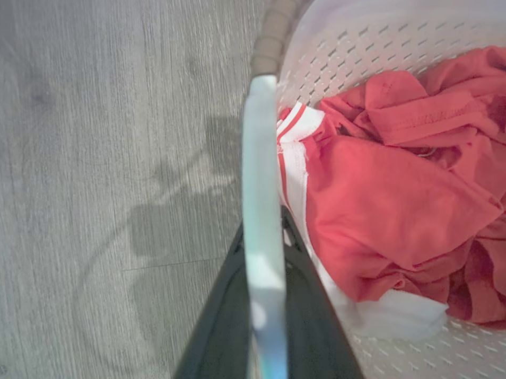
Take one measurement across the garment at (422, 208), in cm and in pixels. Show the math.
Physical size ≈ 17.3 cm
Edge pixels: (407, 291), (451, 59)
Size in the image = √((451 - 407)² + (291 - 59)²) = 236 px
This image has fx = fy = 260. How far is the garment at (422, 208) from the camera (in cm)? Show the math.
Depth = focal length × physical size / size in the image = 260 × 17.3 / 236 = 19.1 cm
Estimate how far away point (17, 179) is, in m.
0.223
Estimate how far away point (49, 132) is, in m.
0.226
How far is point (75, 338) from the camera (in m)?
0.228
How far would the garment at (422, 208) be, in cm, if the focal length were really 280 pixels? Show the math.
Depth = focal length × physical size / size in the image = 280 × 17.3 / 236 = 20.5 cm
